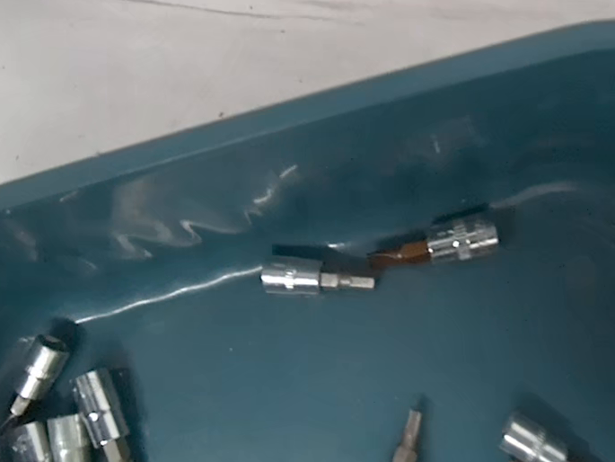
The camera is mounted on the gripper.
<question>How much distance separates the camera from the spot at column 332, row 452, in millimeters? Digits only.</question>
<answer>178</answer>
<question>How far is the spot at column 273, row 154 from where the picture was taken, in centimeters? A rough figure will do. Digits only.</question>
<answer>13</answer>
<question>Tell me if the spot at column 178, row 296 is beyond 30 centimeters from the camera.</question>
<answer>no</answer>
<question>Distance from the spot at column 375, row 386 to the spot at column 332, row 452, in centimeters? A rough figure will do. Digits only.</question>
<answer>2</answer>
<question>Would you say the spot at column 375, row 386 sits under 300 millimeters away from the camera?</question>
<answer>yes</answer>
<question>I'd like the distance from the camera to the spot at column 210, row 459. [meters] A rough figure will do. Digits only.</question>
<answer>0.19</answer>
